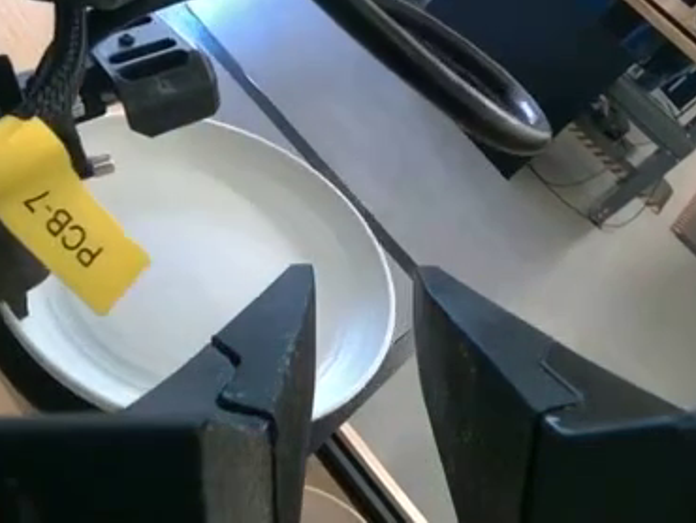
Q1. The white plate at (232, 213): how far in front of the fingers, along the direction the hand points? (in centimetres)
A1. 25.2

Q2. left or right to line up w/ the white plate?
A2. left

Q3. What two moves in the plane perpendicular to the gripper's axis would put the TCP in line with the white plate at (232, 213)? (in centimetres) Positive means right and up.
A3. [-6.4, -9.3]

